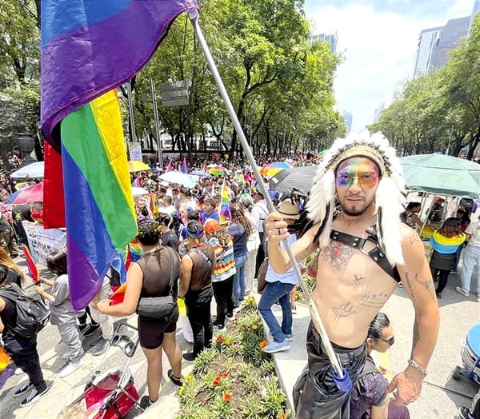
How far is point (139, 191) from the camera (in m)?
5.949
